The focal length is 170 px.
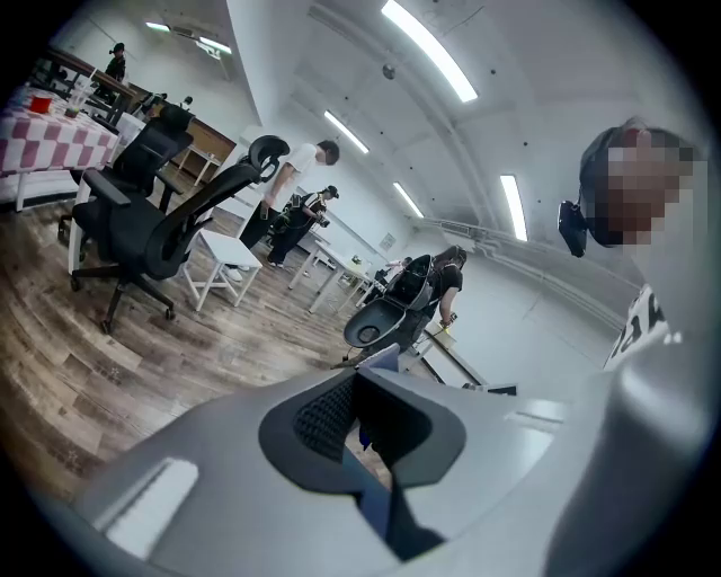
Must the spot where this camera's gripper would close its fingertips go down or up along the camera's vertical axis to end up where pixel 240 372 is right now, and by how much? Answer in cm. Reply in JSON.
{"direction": "down", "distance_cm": 47.3}

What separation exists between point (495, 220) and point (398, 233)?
128.32 inches

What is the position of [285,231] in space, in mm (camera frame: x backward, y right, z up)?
(-2468, -1071, 813)

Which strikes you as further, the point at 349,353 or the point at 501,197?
the point at 501,197

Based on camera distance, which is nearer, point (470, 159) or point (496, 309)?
point (470, 159)

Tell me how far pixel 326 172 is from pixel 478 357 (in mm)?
5811

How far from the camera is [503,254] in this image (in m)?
2.964

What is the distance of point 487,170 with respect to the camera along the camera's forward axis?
2.239m

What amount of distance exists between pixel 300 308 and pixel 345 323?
82.3cm

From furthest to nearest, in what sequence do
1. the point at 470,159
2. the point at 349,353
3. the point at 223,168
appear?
1. the point at 223,168
2. the point at 470,159
3. the point at 349,353

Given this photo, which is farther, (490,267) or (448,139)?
(490,267)

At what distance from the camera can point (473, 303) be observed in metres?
3.351

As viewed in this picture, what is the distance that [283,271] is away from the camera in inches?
103.59

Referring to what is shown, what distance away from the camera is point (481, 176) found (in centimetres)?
240.6

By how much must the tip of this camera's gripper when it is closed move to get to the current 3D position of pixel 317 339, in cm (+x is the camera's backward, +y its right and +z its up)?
(-159.1, -40.0, -53.1)

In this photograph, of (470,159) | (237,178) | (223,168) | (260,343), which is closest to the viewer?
(237,178)

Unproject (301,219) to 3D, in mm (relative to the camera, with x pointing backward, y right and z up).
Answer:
(-2422, -809, 984)

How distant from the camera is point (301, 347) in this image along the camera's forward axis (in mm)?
1428

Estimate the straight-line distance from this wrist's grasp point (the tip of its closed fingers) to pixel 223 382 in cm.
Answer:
104.2

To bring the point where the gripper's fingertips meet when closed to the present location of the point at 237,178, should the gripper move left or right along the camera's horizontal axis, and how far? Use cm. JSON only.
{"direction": "left", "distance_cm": 45.4}

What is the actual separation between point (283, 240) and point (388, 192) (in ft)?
13.017

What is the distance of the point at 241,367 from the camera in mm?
859

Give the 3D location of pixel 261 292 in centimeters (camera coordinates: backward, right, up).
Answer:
(-171.0, -100.7, -9.3)

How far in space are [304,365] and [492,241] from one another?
4.211m

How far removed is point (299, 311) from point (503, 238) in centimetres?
416.6

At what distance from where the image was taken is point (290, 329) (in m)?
1.536

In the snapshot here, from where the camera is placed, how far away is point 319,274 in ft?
13.248
